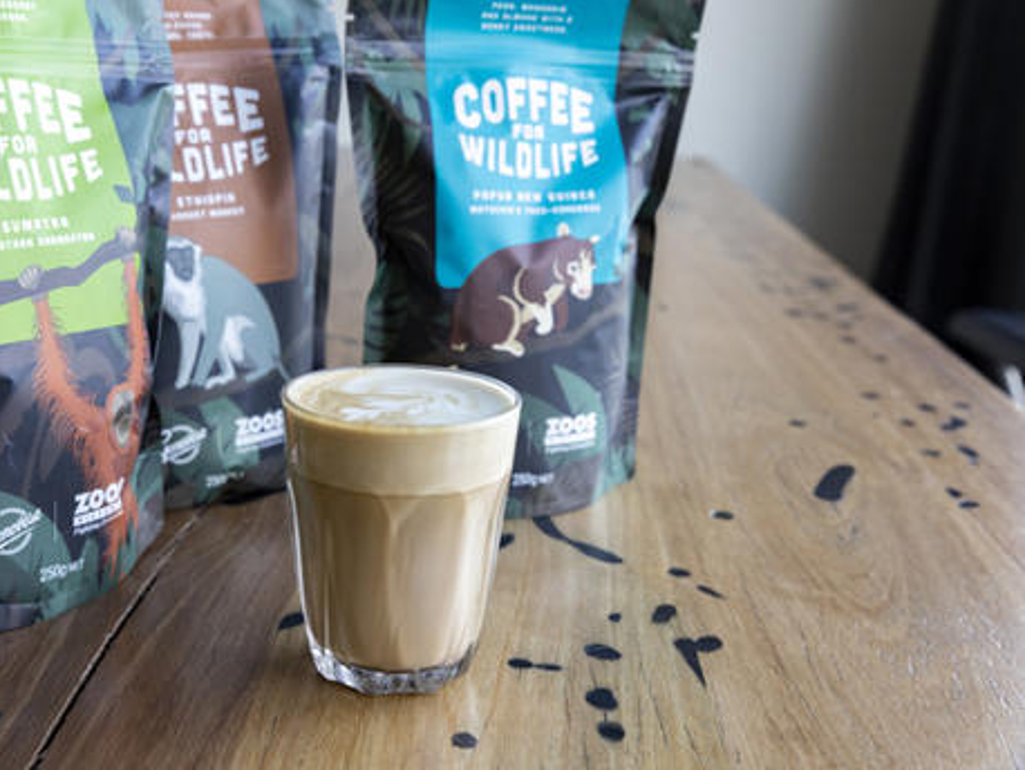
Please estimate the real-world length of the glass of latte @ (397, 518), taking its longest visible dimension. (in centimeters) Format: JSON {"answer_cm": 10.8}
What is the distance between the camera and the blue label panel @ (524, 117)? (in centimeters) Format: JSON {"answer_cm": 65.6}
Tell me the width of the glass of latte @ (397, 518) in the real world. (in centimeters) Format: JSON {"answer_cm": 6.9}
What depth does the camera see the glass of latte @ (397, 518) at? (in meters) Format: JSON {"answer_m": 0.521}
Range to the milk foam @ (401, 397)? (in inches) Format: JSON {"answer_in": 21.3}
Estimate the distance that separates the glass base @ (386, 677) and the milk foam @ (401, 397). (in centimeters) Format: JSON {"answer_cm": 9.3}
